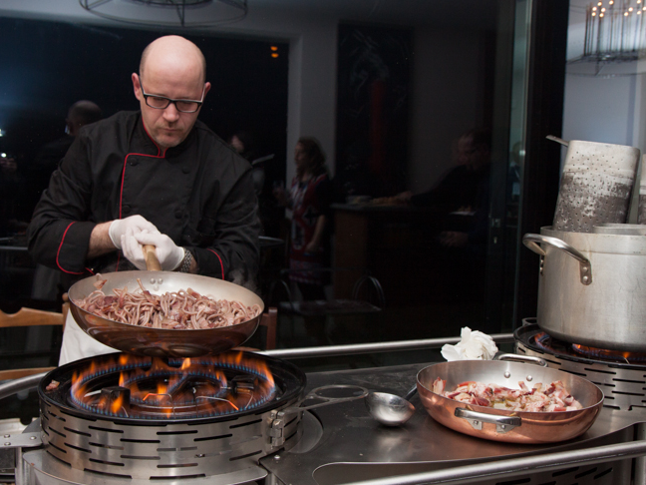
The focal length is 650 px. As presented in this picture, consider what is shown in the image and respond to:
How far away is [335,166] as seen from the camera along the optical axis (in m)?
3.92

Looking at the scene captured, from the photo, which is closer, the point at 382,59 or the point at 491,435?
the point at 491,435

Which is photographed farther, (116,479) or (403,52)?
(403,52)

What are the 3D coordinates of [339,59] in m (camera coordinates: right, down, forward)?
(0.10, -1.09, 3.90)

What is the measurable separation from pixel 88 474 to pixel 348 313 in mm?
2929

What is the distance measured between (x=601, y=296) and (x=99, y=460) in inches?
46.6

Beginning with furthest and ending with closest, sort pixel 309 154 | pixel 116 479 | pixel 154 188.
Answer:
pixel 309 154
pixel 154 188
pixel 116 479

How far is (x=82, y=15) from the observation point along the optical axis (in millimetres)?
3315

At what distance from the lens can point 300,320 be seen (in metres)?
3.99

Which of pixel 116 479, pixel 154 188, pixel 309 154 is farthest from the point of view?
pixel 309 154

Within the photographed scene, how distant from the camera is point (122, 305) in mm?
1420

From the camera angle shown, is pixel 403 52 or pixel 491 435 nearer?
pixel 491 435

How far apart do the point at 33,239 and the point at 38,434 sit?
108 cm

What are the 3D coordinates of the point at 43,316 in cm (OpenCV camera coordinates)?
(-114, 30, 261)

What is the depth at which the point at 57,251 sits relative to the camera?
2.16m

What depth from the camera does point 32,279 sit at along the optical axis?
3.37 meters

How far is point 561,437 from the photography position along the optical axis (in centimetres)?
134

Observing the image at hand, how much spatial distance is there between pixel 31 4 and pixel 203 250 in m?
1.90

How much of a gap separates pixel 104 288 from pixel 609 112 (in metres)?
3.94

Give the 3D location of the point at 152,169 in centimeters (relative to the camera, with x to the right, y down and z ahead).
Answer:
(-62, -27, 234)

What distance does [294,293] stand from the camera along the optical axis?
3938 millimetres

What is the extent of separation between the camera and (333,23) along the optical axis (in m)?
3.88

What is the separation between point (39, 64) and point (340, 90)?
1.68 metres
